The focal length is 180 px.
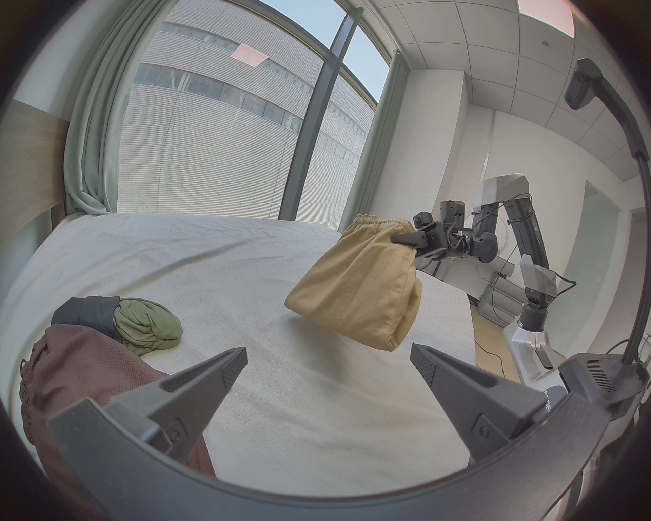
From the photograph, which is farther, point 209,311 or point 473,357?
point 473,357

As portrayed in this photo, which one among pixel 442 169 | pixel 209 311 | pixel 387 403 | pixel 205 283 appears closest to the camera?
pixel 387 403

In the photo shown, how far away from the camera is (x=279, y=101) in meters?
1.071

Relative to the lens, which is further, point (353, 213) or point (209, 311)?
point (353, 213)

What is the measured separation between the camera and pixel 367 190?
2001mm

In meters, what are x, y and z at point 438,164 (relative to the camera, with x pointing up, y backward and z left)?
(1.113, -1.652, -1.308)

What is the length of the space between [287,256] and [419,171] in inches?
77.24

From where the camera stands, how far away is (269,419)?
0.585 ft

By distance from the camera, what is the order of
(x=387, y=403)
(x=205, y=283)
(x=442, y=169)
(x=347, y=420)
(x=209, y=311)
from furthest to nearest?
(x=442, y=169) → (x=205, y=283) → (x=209, y=311) → (x=387, y=403) → (x=347, y=420)

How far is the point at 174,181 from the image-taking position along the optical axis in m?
0.836

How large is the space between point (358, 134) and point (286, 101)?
3.211 ft

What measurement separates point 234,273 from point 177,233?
39.5 cm

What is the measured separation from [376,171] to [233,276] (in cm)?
208.0

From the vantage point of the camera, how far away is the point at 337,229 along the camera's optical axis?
2131 mm

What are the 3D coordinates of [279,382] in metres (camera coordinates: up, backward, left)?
(-0.191, -0.237, 0.071)

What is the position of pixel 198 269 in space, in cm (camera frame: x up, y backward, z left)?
(-2.5, -42.8, 35.4)

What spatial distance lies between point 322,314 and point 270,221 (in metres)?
1.136

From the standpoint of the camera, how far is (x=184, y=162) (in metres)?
0.837

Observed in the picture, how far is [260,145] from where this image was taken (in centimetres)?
115.8

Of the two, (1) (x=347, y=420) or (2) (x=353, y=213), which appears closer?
(1) (x=347, y=420)

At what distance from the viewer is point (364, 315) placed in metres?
0.235

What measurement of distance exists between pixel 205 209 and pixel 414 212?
2.073 m

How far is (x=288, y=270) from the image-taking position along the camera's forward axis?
598 mm
